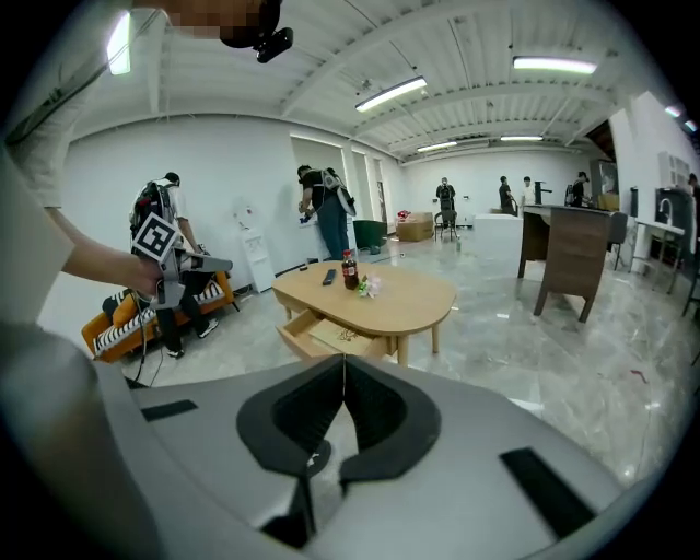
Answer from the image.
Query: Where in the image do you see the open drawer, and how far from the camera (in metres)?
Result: (327, 335), 0.5 m
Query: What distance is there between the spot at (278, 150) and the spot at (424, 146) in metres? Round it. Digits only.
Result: 4.4
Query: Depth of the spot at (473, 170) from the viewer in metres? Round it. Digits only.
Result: 3.7
